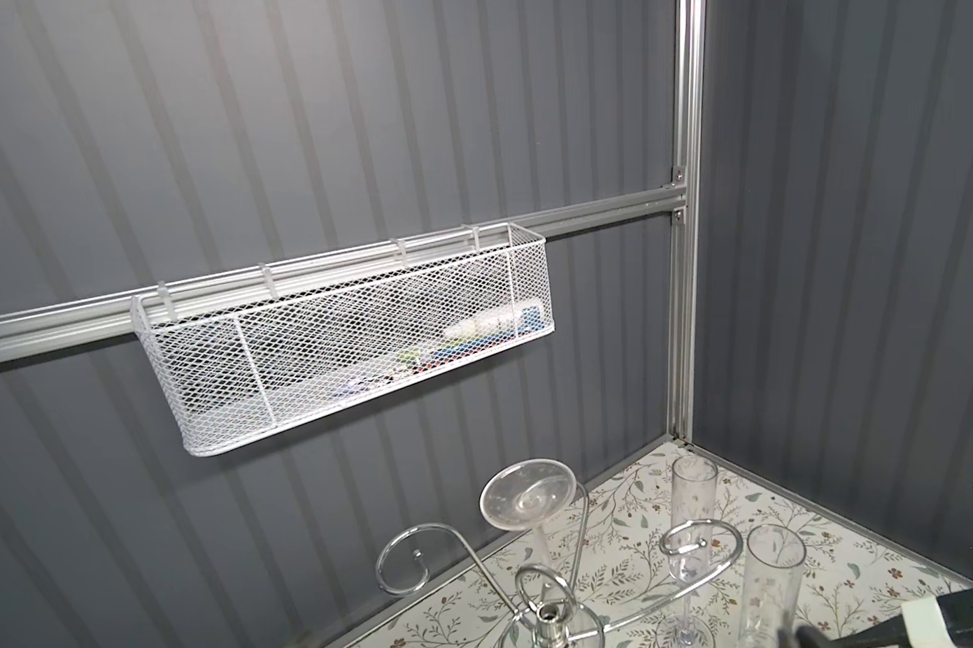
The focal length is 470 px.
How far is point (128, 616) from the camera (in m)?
0.507
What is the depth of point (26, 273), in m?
0.392
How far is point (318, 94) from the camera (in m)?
0.478
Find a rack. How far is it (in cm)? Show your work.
Location: (287, 357)
Endpoints: (157, 375), (550, 300)
Span in the image = sqrt((550 - 157)^2 + (375 - 300)^2) = 400 px
Physical span: about 38.5 cm
Distance from the camera = focal length * physical span / span in the image = 470 * 38.5 / 400 = 45.2 cm
